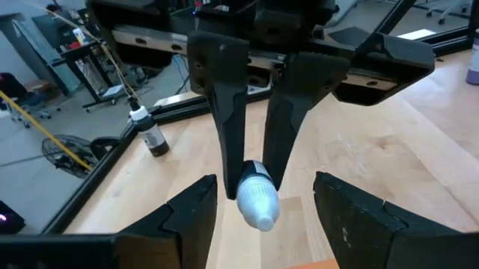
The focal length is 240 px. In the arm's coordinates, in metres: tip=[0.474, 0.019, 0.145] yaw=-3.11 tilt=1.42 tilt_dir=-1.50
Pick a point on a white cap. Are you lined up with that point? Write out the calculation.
White cap: pixel (257, 194)
Where the gripper would land if it went straight down: (263, 179)
Error right in the picture ~ -0.002 m
Error up in the picture ~ -0.013 m
Picture right, in the arm's axes = (cos(yaw), sin(yaw)) = (cos(-3.11), sin(-3.11)) = (-1.000, -0.032)
Picture up, in the arm's axes = (-sin(yaw), cos(yaw)) = (0.032, -1.000)
Move = error right * picture right + error up * picture up = -0.002 * (-1.000, -0.032) + (-0.013) * (0.032, -1.000) = (0.002, 0.013) m
New position = tip + move = (0.474, 0.019) + (0.002, 0.013) = (0.476, 0.032) m
Length of the move = sqrt(0.002**2 + 0.013**2) = 0.013 m
Lined up (within 0.02 m)? 0.013 < 0.02, so yes
